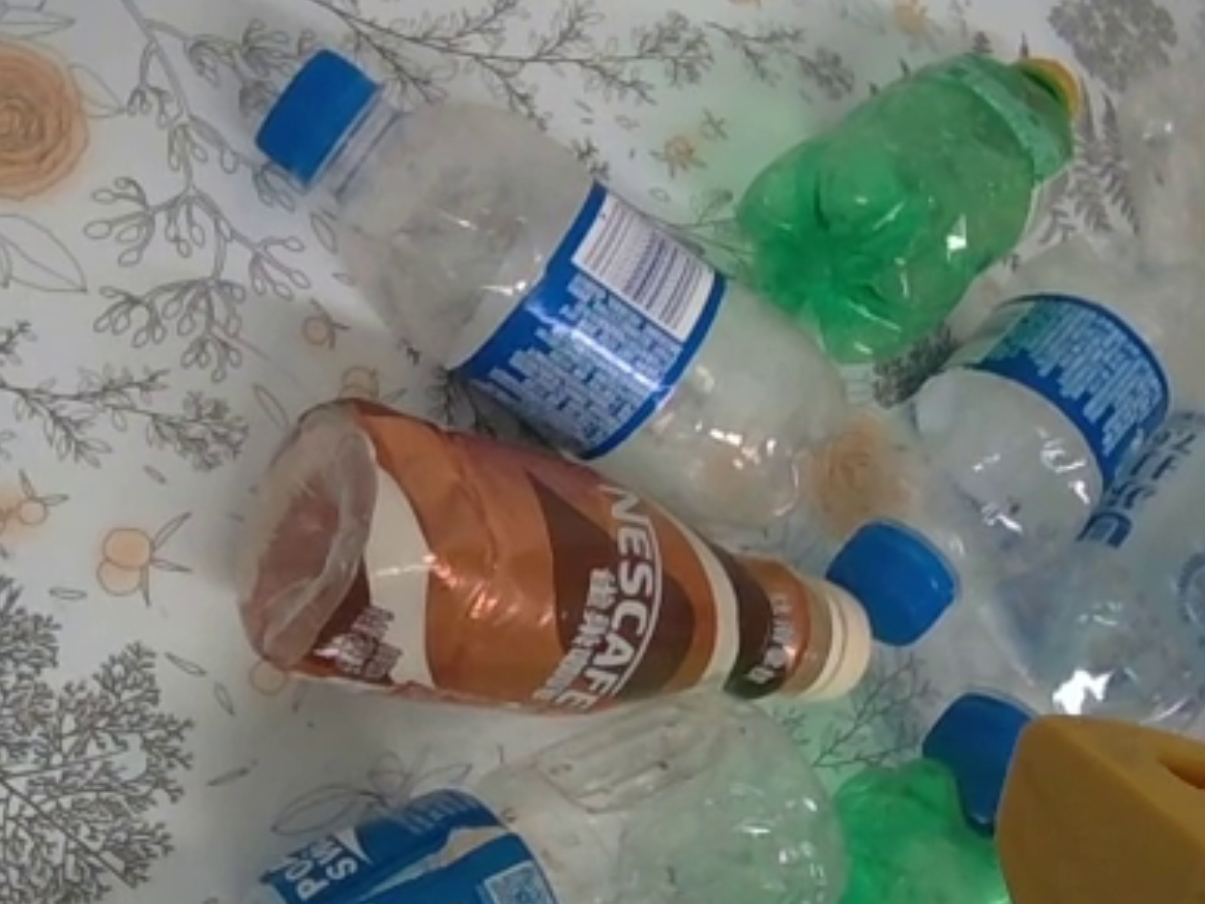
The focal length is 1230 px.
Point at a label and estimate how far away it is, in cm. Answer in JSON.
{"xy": [622, 305], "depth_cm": 28.2}
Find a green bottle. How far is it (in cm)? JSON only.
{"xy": [871, 222], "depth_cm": 31.2}
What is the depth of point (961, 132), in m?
0.335
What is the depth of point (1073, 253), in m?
0.381
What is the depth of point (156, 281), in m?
0.292
